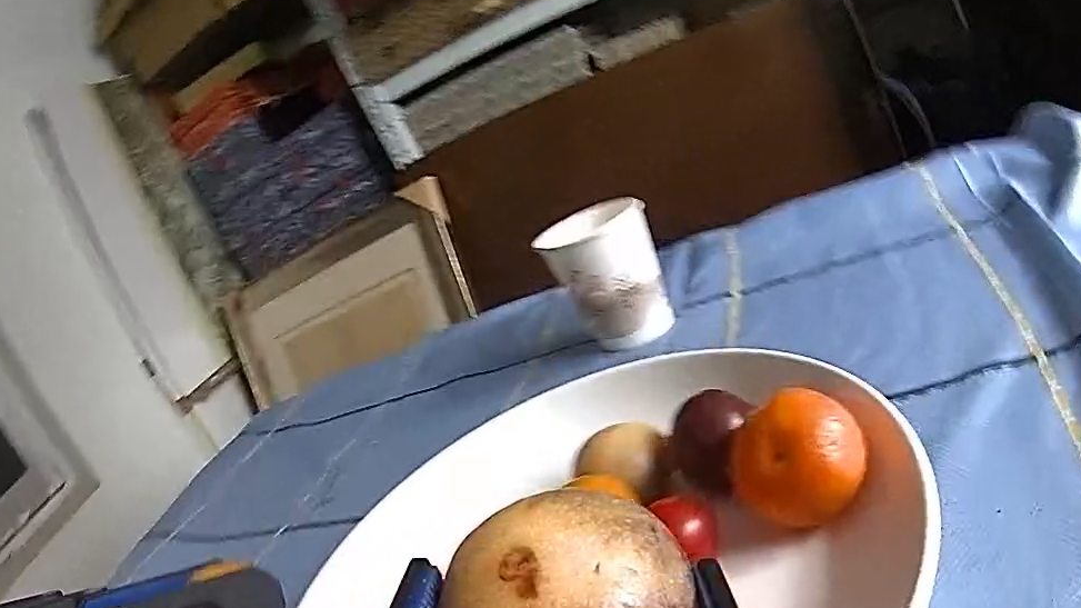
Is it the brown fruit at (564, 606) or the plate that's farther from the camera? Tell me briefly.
The plate is more distant.
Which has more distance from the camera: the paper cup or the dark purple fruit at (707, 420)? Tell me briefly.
It's the paper cup.
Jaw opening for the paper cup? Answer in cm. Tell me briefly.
6.3 cm or so.
